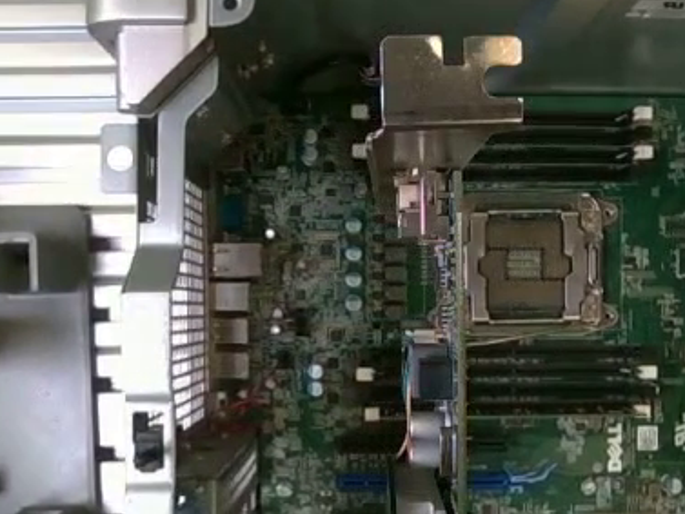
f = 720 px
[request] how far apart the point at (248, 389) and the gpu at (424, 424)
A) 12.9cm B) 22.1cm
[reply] B
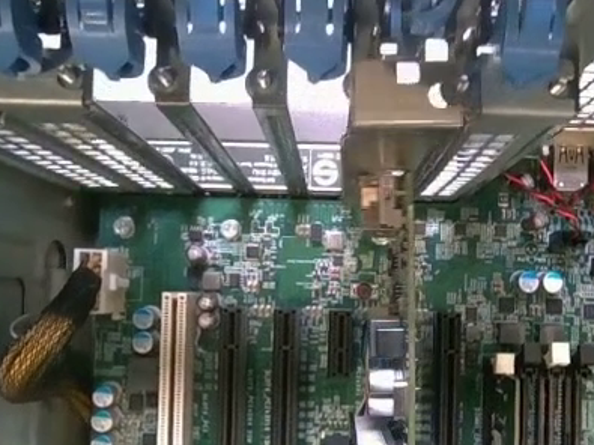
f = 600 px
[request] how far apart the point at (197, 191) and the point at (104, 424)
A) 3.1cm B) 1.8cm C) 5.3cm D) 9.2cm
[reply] D
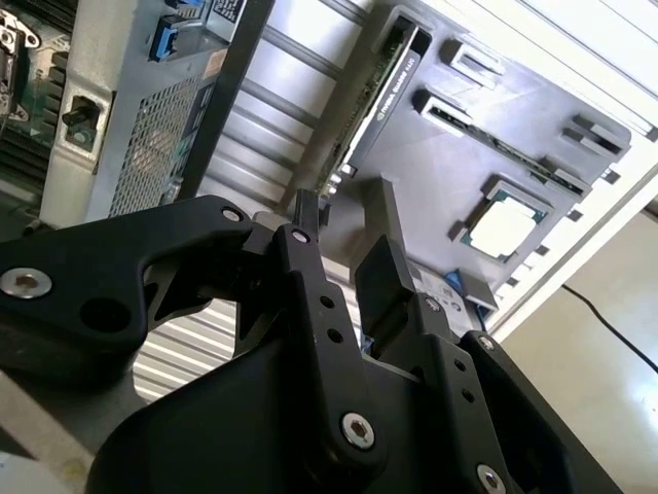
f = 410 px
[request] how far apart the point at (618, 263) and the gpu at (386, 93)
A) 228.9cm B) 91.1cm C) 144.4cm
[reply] C
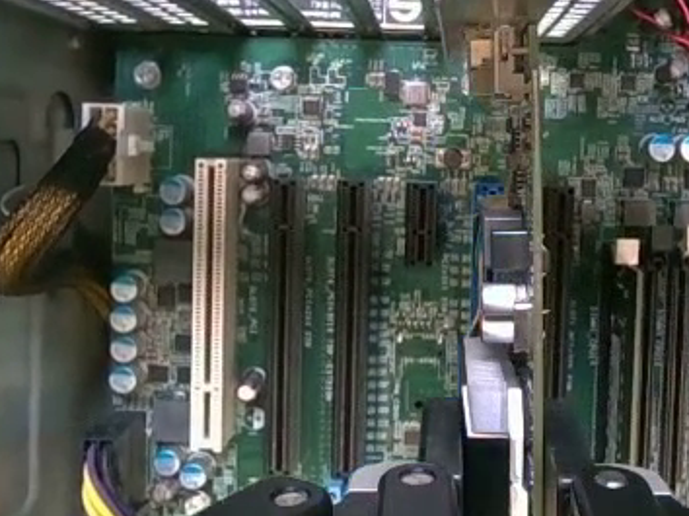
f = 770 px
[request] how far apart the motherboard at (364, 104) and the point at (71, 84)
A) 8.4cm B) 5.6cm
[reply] A
